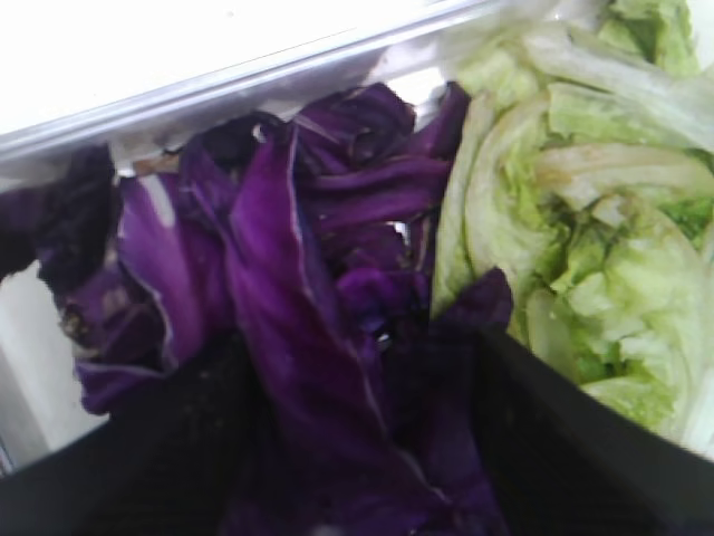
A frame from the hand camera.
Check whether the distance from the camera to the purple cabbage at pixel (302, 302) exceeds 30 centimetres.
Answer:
No
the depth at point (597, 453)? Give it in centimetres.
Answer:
About 7.0 centimetres
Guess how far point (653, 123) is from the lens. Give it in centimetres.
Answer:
About 13.7 centimetres
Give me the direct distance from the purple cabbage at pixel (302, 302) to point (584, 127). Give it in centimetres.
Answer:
About 8.1 centimetres
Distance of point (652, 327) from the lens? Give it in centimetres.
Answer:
About 13.4 centimetres
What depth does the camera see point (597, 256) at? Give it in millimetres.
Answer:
About 136 millimetres
